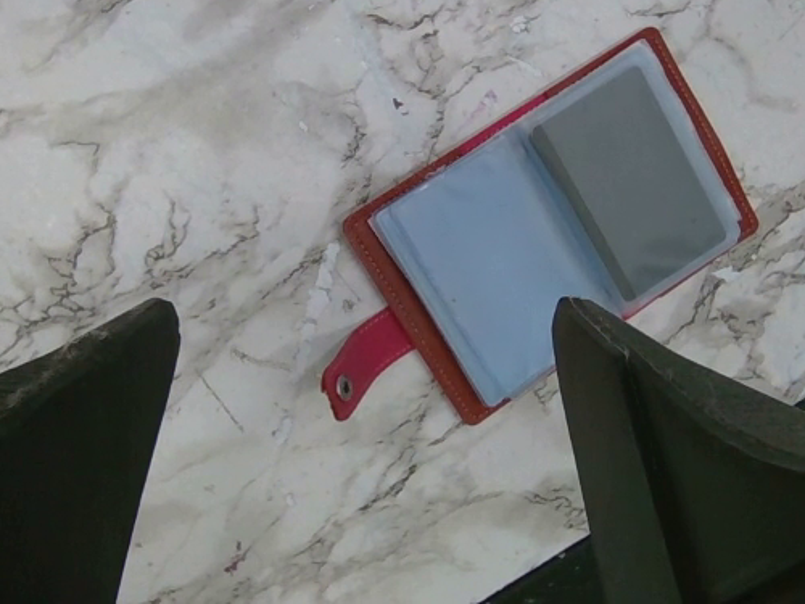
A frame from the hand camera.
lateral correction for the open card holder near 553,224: right
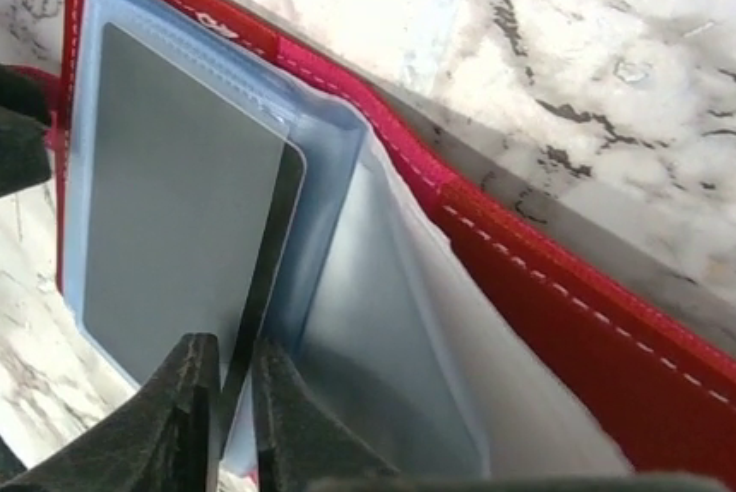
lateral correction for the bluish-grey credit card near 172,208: left
